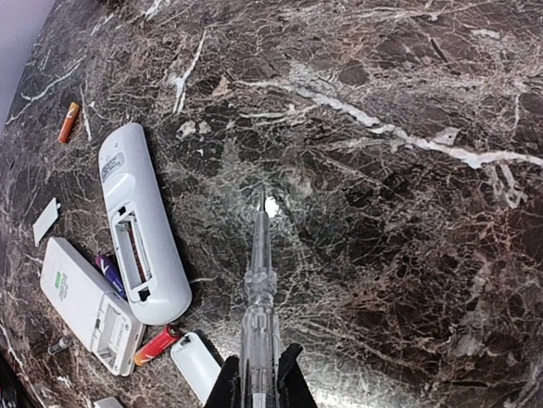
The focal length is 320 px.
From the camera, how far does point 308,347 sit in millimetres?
145

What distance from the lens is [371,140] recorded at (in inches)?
5.84

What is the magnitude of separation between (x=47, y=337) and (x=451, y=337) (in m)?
0.348

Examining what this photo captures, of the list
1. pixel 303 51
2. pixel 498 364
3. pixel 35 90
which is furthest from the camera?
pixel 35 90

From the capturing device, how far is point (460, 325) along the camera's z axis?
0.117 meters

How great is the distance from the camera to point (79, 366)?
0.221m

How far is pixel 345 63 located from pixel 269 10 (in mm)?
75

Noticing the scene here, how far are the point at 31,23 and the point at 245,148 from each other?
0.645 meters

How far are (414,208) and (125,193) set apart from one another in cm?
16.8

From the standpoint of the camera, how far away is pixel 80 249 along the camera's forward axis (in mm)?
237

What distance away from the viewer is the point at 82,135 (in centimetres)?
26.4

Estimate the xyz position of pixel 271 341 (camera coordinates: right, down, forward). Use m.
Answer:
(0.000, 0.042, 0.091)

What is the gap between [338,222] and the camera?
14.9 centimetres

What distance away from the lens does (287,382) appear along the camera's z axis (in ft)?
0.243

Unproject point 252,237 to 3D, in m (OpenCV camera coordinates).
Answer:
(-0.010, 0.018, 0.168)

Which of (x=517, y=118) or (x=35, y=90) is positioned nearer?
(x=517, y=118)

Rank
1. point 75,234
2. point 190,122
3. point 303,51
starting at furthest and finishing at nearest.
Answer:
point 75,234, point 190,122, point 303,51

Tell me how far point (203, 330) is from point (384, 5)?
0.719ft

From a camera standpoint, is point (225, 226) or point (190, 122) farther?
point (190, 122)

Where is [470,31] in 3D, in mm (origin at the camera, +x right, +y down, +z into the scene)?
(108, -93, 131)

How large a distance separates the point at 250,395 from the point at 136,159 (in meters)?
0.173

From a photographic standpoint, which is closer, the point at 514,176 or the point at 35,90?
the point at 514,176

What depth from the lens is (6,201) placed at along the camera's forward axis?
352 mm
